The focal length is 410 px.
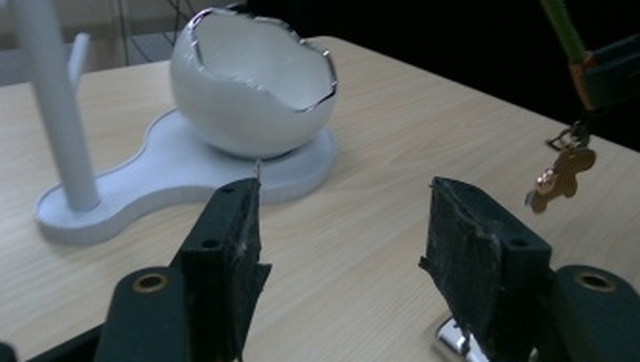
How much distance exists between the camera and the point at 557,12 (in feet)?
0.817

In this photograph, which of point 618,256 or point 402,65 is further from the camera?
point 402,65

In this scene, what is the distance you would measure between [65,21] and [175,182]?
5.033ft

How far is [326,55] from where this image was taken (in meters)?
0.360

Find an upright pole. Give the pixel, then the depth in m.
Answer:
(42, 84), 0.216 m

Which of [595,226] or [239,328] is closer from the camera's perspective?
[239,328]

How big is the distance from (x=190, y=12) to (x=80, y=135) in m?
1.739

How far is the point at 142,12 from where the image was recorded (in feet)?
5.391

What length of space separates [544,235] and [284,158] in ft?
0.724

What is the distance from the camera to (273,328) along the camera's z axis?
0.226 m

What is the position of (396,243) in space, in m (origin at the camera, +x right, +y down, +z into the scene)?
(0.056, 0.045, 0.301)

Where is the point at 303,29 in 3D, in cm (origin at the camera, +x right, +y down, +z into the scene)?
(-6.1, -56.8, 153.9)

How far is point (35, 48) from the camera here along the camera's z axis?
0.204 metres

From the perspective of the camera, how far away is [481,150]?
0.447 m

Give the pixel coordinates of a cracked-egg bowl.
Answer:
[252,84]

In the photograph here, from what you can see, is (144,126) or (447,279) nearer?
(447,279)

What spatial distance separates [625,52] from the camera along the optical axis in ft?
0.850

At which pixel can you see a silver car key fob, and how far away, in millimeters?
[470, 357], 209 millimeters

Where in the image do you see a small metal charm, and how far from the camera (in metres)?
[563,173], 0.258 metres

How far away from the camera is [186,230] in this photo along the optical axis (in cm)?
28.1

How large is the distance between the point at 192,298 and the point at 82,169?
223 millimetres
